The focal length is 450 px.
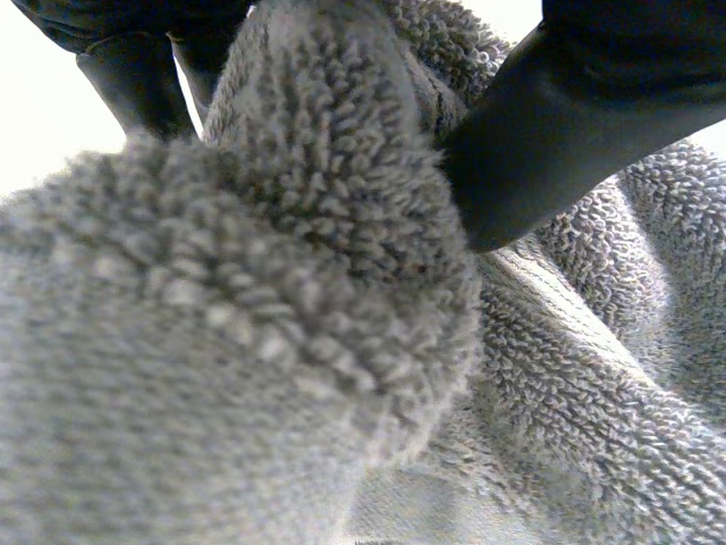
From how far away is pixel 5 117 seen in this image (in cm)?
48.5

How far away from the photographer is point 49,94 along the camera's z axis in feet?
1.618

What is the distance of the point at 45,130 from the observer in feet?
1.643

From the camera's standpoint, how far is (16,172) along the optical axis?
502 mm
